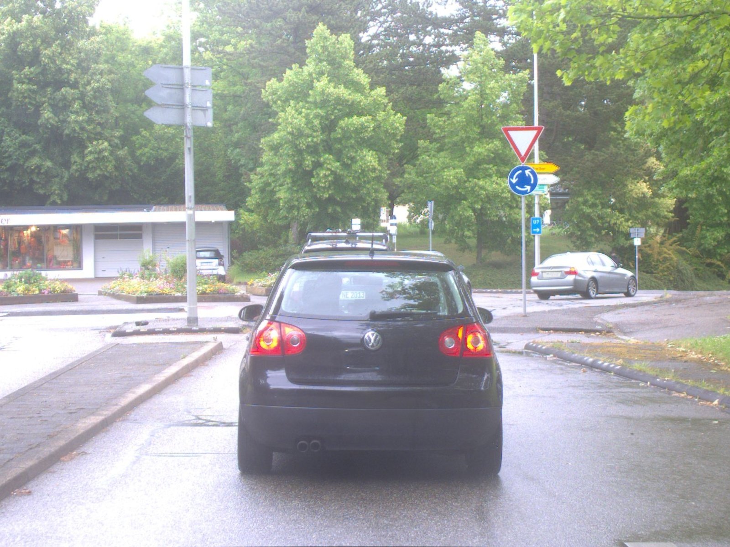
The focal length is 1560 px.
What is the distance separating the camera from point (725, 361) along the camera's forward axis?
1957 cm

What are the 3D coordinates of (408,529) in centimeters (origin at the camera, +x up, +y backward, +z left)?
(-141, -866, -24)

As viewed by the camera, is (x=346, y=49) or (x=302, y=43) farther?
(x=302, y=43)

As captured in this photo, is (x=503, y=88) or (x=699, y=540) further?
(x=503, y=88)

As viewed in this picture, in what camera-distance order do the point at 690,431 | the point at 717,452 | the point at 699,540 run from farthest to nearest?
the point at 690,431 → the point at 717,452 → the point at 699,540

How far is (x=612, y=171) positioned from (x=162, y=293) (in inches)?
1387

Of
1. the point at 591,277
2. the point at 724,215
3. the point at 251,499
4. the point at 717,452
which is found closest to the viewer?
the point at 251,499

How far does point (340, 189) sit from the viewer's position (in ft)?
211

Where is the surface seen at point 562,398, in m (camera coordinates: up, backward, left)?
(-1.29, -16.20, -2.04)

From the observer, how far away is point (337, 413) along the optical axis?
30.9ft

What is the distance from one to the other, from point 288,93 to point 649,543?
192ft

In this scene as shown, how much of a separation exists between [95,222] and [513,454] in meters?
62.1

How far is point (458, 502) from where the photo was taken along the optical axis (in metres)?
9.51

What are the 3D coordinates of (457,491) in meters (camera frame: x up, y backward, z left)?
(-1.36, -9.84, -0.58)

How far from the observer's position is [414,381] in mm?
9534

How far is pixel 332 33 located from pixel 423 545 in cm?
5946

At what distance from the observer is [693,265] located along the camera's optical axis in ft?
244

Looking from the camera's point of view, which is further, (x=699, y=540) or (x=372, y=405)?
(x=372, y=405)

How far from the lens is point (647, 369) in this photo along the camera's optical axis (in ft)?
60.9

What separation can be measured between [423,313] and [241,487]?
1.60m

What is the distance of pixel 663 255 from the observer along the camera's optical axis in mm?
73972

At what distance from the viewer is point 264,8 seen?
240ft

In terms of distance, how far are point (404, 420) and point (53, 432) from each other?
11.4 ft
